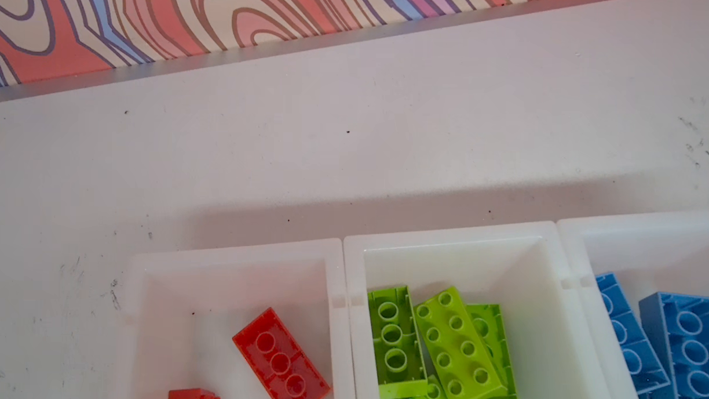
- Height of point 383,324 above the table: 29 millimeters.
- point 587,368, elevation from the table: 81 millimeters.
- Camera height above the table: 279 millimeters.
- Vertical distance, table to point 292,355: 25 millimeters.
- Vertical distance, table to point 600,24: 0 millimeters.
